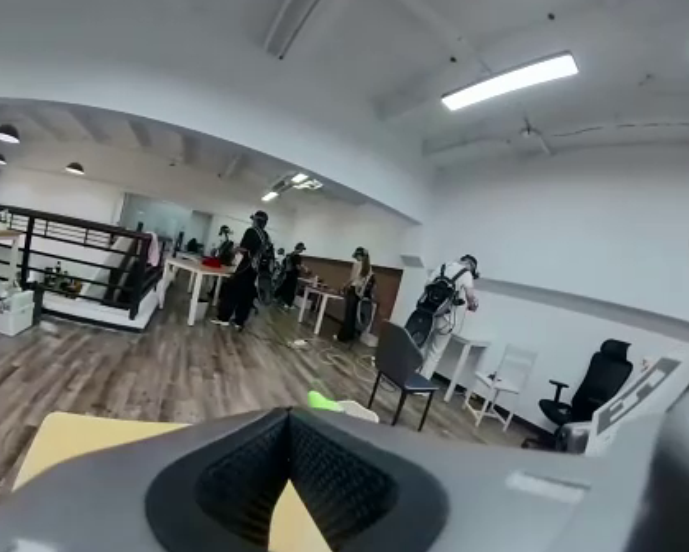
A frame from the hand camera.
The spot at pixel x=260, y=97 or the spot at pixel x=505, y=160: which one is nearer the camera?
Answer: spot at pixel x=260, y=97
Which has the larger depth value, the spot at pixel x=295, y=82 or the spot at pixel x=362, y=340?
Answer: spot at pixel x=362, y=340
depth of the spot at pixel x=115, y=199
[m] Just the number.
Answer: 3.67
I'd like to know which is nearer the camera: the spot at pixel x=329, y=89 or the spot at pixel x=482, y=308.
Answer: spot at pixel x=329, y=89
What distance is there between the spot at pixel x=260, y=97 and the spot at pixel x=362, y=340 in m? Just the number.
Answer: 4.12
